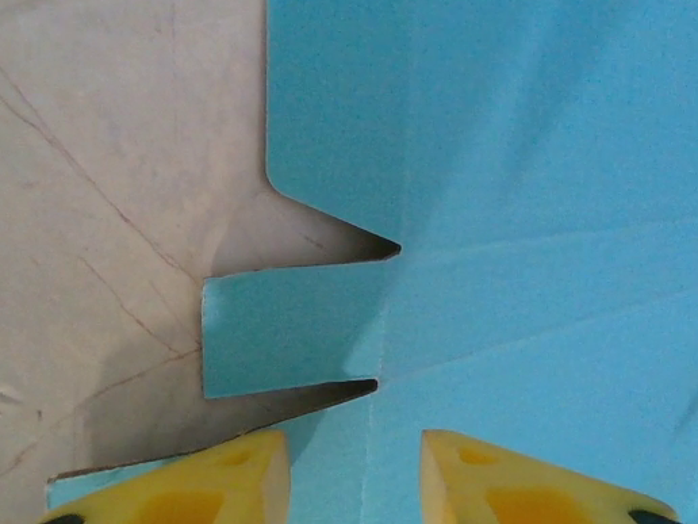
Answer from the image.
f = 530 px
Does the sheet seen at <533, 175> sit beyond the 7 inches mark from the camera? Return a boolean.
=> False
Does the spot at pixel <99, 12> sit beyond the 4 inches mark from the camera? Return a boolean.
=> False
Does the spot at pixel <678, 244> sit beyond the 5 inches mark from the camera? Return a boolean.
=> True
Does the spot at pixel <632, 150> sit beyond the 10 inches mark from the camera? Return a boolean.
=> False
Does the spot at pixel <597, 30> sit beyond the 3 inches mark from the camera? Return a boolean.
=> True
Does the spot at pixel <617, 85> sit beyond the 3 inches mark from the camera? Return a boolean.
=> True
